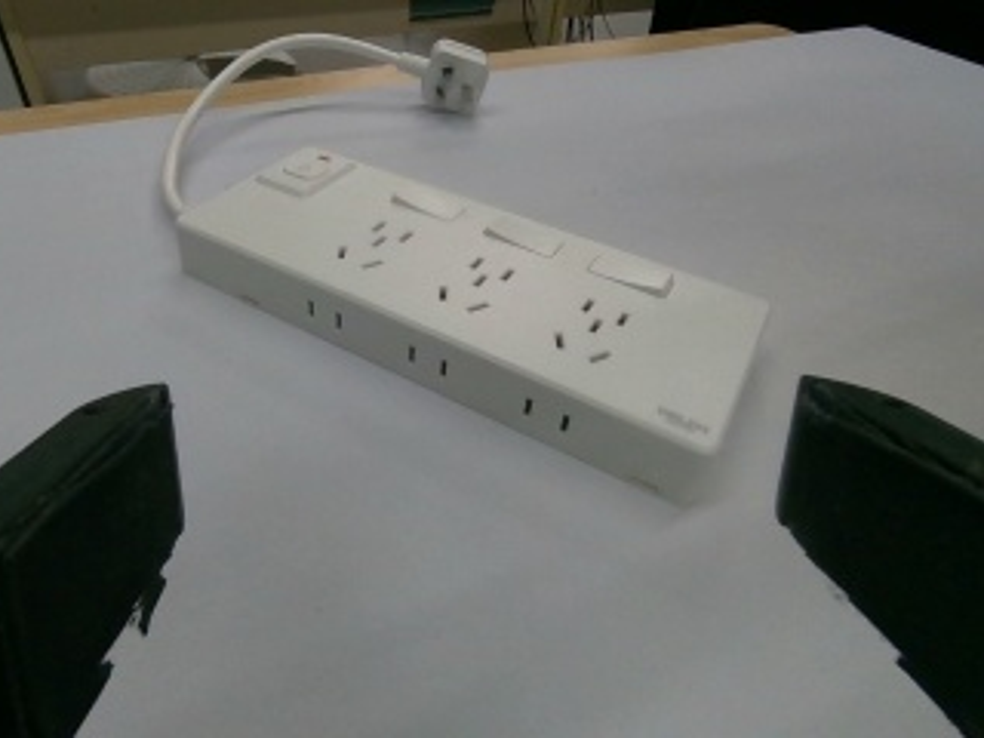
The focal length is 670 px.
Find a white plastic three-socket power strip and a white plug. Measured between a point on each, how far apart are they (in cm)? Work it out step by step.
White plastic three-socket power strip: at (582, 342), depth ≈ 21.6 cm
White plug: at (456, 75), depth ≈ 39.0 cm
Gap in the image plane ≈ 16.6 cm
Depth gap = 39.0 − 21.6 = 17.4 cm
Total distance = √(gap in the image plane² + depth gap²) = √(16.6² + 17.4²) = 24.0 cm
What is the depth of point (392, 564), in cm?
18.2
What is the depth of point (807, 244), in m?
0.312
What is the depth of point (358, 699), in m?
0.155
